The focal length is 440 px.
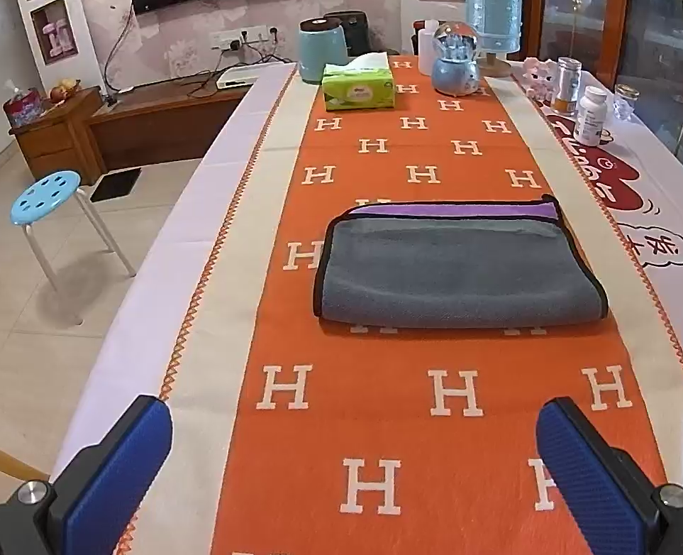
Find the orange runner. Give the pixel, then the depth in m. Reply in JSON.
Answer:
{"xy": [445, 435], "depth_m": 0.337}

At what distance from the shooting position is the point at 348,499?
305mm

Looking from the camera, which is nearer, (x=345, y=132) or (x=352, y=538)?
(x=352, y=538)

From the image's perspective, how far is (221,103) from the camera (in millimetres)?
2026

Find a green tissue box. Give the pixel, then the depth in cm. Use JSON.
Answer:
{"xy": [357, 89], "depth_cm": 76.3}

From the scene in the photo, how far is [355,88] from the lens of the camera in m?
0.76

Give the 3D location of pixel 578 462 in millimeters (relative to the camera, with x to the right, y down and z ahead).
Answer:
(54, 42, 82)

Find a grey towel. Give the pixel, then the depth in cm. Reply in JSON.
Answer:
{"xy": [455, 273], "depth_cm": 45.0}

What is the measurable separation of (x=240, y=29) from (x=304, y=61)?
1577 millimetres

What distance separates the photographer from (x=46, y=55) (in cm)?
205.8

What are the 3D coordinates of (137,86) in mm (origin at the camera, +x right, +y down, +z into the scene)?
(-1277, -1186, 2332)

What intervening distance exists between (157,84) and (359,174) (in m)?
2.27

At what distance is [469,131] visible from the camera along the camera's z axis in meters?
0.70

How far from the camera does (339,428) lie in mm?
351

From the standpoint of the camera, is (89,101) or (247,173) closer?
(247,173)

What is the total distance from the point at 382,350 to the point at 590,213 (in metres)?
0.37

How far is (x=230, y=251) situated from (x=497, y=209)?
34.2 cm

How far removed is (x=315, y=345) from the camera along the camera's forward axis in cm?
41.5

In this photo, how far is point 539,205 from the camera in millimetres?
532

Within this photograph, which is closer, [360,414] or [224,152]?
[360,414]
